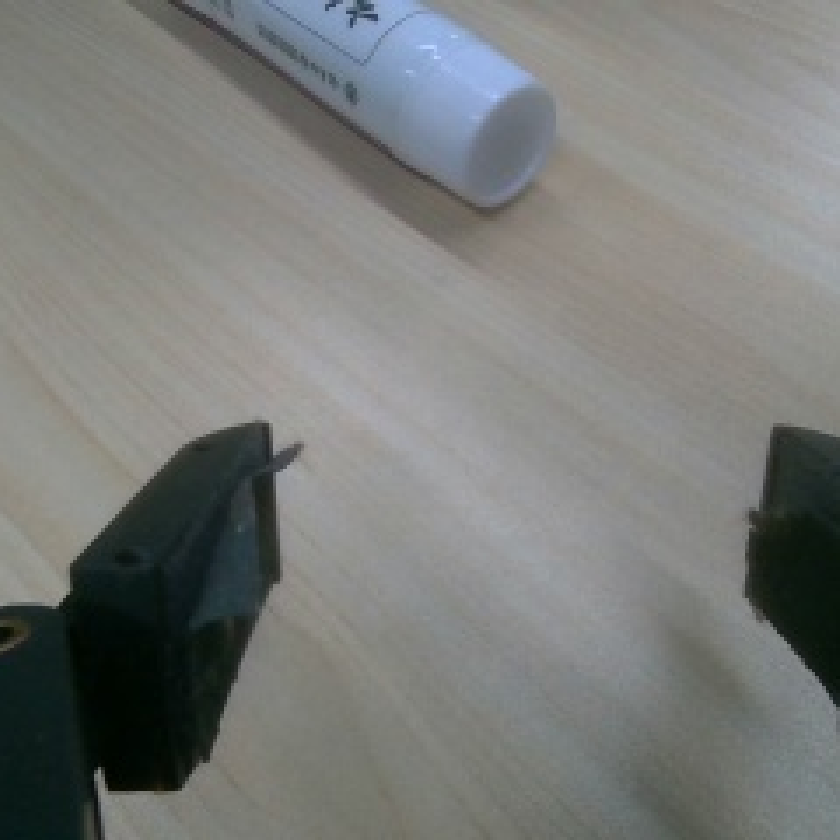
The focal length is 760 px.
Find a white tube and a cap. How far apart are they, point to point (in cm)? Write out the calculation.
White tube: at (393, 64), depth ≈ 15.4 cm
Cap: at (477, 124), depth ≈ 14.8 cm
Offset in the image plane ≈ 2.2 cm
Depth offset = 15.4 − 14.8 = 0.6 cm
Total distance = √(offset in the image plane² + depth offset²) = √(2.2² + 0.6²) = 2.3 cm
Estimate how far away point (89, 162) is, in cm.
18.6
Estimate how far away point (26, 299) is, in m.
0.17
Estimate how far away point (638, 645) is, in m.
0.12
